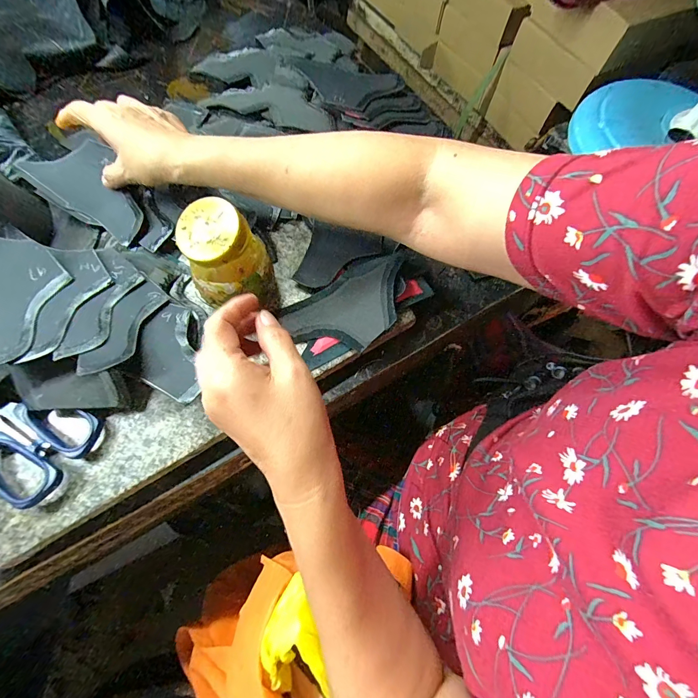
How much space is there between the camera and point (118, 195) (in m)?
0.373

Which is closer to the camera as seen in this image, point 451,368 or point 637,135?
point 451,368

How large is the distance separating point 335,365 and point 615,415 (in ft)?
0.712

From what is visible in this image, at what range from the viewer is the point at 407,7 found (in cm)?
97.4

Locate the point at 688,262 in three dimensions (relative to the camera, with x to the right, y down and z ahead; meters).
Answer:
(0.159, -0.040, 0.161)

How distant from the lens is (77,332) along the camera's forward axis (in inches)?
11.51

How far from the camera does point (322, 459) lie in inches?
8.26

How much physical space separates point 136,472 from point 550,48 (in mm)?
986

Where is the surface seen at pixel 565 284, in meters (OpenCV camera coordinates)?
(0.138, -0.041, 0.220)

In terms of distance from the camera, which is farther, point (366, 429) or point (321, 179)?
point (366, 429)

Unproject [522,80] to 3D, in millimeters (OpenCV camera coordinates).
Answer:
(387, -599, 768)

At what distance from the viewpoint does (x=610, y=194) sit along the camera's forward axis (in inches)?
7.10

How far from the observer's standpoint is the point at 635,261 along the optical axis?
0.177m

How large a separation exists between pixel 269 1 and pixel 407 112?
1.346ft

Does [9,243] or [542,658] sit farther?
[9,243]

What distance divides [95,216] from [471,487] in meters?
0.481

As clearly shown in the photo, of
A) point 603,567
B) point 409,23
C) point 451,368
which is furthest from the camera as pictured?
point 409,23

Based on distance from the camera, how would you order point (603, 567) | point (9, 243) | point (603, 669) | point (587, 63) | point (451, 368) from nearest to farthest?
point (603, 669)
point (603, 567)
point (9, 243)
point (451, 368)
point (587, 63)

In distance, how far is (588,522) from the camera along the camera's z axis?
202 mm

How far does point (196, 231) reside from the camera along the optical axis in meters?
0.270

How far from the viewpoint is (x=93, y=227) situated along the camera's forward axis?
1.265 feet

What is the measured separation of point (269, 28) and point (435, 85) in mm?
641

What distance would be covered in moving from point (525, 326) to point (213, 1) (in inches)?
30.29
